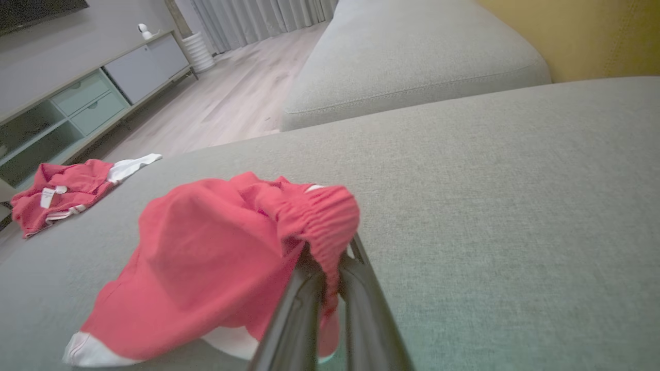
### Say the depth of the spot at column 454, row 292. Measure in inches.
Approx. 6.4 in

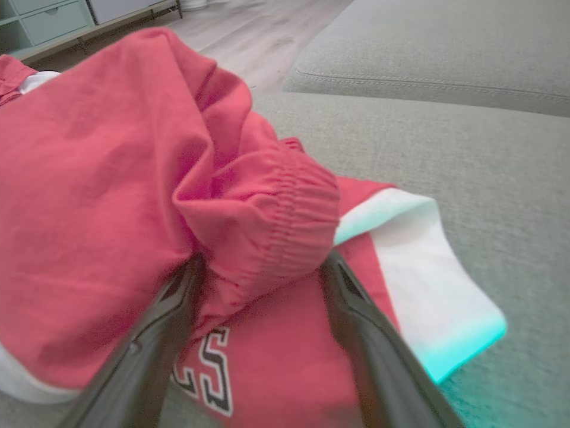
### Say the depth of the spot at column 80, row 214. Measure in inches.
Approx. 3.5 in

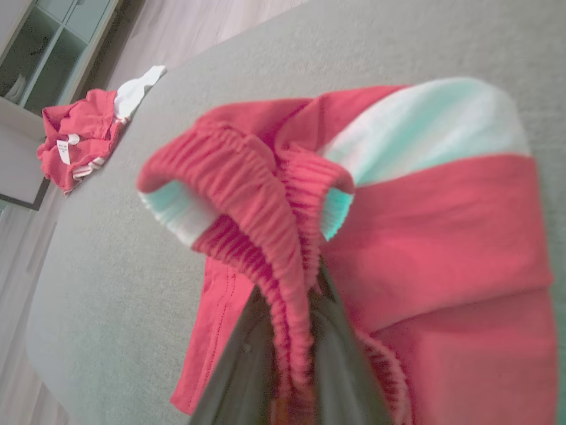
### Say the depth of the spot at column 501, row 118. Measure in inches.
Approx. 4.8 in

